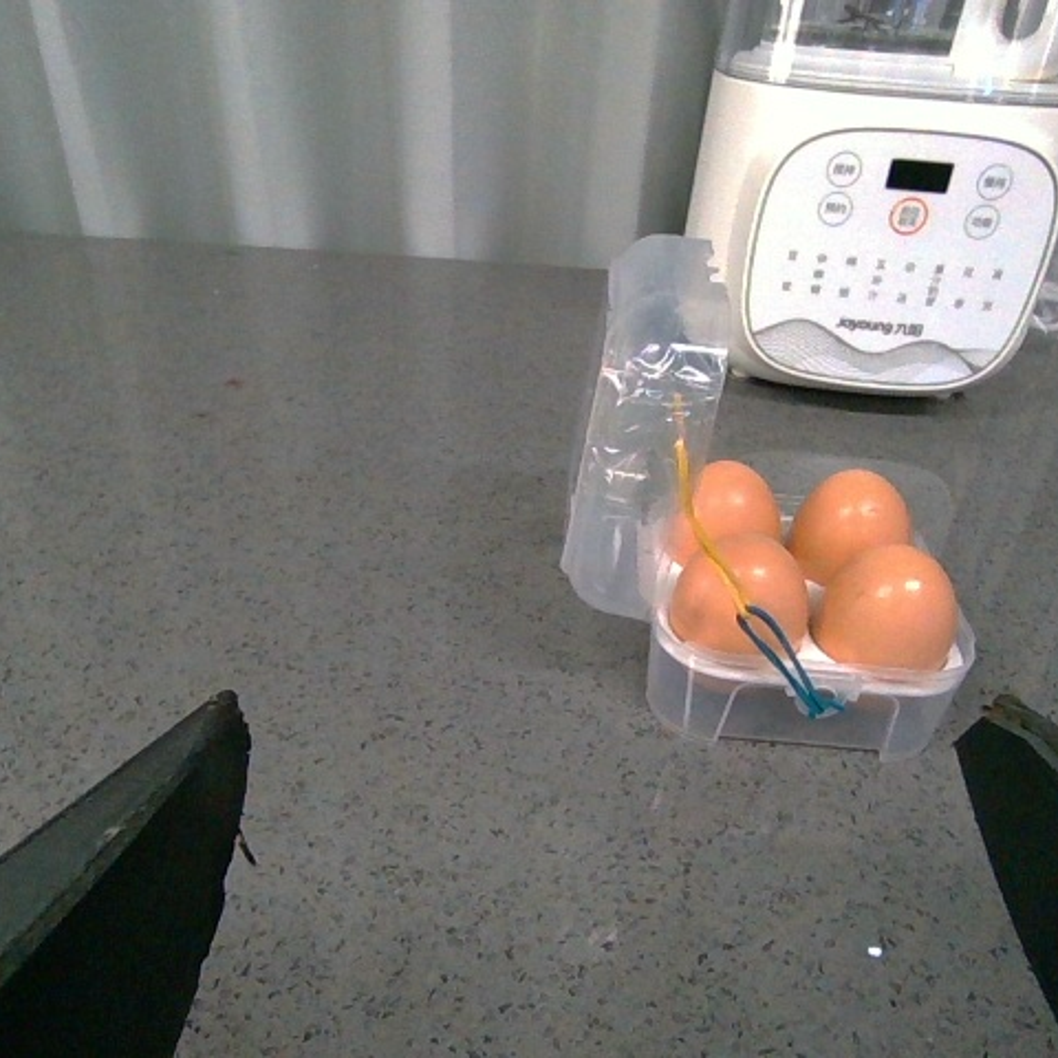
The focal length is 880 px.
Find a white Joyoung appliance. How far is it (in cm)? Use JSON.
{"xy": [895, 144], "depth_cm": 44.3}
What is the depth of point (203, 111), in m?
0.719
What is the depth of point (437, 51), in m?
0.689
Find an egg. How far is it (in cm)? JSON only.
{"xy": [887, 616], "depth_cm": 26.7}
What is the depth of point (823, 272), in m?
0.477
